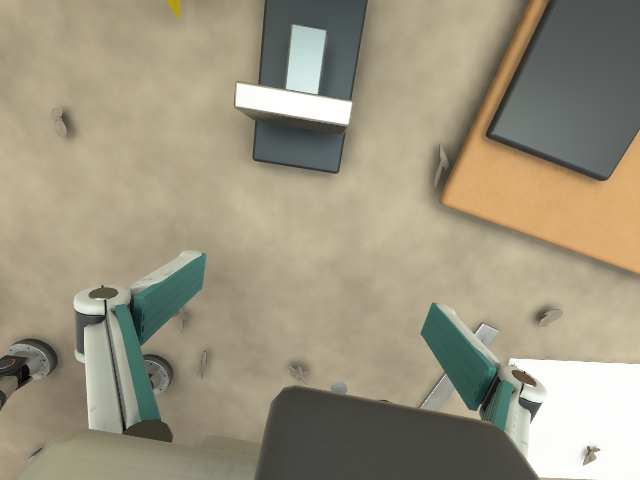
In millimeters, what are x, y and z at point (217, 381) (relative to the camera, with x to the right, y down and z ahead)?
(-239, 330, 614)

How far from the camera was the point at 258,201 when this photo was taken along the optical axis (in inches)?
19.68

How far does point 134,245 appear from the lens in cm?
52.5

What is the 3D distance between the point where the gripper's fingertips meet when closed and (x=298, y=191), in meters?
0.351

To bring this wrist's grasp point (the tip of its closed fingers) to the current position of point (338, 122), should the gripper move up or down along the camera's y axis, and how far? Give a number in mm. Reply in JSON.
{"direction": "up", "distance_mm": 175}

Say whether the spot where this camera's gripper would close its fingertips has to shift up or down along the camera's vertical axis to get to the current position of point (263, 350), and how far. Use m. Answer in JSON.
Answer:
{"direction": "down", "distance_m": 0.212}

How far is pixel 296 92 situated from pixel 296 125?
70mm

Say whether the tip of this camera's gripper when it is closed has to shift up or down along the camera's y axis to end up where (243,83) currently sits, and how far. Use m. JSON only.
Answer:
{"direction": "up", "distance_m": 0.215}

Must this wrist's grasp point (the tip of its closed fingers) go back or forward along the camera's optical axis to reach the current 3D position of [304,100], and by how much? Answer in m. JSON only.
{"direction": "forward", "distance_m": 0.138}

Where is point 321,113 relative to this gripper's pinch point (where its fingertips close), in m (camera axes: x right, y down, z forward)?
(0.003, -0.184, 0.142)

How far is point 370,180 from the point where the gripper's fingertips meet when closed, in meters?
0.363

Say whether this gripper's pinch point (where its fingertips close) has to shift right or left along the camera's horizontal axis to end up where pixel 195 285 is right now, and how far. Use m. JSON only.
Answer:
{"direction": "left", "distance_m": 0.071}

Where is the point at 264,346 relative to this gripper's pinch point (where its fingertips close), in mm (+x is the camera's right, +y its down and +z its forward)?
(-122, 202, 418)

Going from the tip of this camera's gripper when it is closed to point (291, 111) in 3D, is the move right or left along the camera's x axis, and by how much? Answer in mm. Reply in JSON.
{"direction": "left", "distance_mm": 32}

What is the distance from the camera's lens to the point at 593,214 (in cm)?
45.7

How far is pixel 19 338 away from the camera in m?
0.586

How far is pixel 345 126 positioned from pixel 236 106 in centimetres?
13.1

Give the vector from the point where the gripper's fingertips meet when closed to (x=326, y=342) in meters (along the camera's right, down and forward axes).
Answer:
(0.016, 0.192, 0.414)

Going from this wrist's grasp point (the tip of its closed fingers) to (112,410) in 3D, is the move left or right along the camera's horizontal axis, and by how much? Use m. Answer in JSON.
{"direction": "left", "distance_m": 0.052}

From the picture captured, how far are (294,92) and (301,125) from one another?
6.2cm
